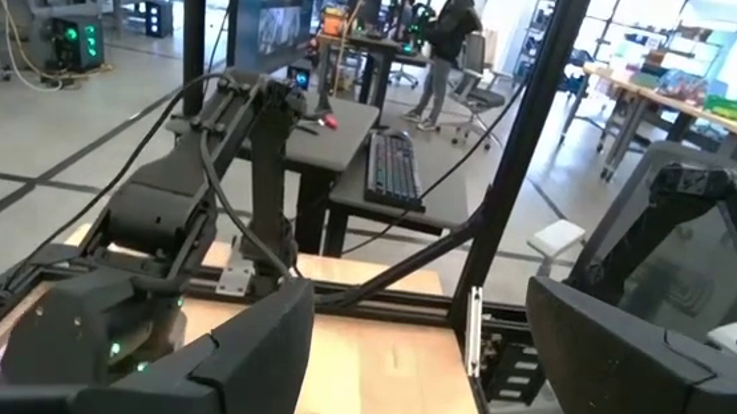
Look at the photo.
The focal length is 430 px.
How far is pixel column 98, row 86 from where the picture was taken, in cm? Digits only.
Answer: 405.6
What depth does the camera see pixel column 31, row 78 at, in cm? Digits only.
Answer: 386.7
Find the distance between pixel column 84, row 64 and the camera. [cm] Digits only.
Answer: 425.5
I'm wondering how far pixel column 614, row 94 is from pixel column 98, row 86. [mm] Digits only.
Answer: 5239
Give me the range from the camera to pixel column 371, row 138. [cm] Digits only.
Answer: 137.1
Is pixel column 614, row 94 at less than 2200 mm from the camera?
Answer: no
